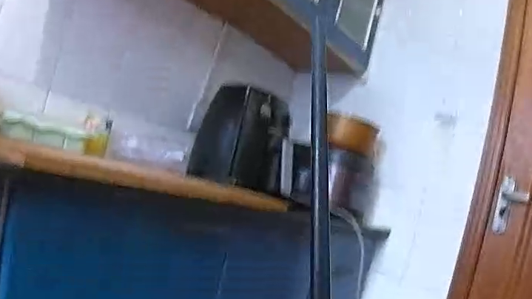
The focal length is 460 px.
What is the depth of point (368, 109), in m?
1.637
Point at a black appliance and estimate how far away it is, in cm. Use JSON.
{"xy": [242, 140], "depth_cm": 113.9}
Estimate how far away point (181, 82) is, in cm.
128.8
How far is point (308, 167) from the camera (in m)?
1.427
